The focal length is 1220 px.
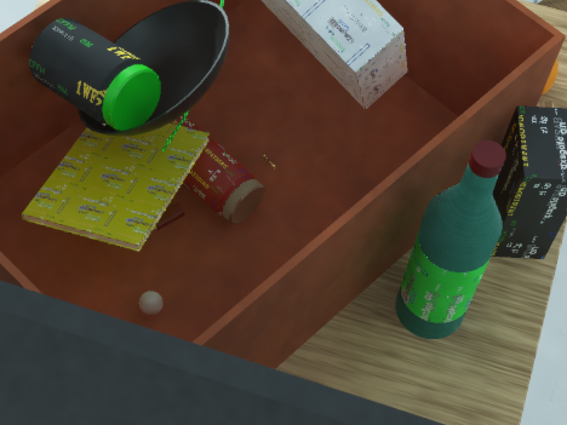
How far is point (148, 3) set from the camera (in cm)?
140.6

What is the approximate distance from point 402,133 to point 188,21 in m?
0.311

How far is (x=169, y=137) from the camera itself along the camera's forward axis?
53.74 inches

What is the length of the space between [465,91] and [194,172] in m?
0.342

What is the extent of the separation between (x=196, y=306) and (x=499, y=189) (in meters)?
0.359

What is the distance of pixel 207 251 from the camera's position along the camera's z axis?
137.6cm

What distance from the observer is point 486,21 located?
1358 mm

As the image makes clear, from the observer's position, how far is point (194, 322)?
1327mm

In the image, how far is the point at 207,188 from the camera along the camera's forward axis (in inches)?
53.73

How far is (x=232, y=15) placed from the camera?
1563 millimetres

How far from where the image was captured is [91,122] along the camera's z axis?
1.283m

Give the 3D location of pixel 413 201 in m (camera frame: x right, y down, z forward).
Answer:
(0.135, -0.011, 1.280)

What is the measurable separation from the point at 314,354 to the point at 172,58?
1.176ft

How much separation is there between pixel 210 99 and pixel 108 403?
692 mm

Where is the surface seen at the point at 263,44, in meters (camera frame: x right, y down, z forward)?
(-0.025, -0.212, 1.541)

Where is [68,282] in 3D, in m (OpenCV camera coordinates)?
(-0.239, 0.078, 1.342)

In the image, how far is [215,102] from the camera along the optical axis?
58.57 inches
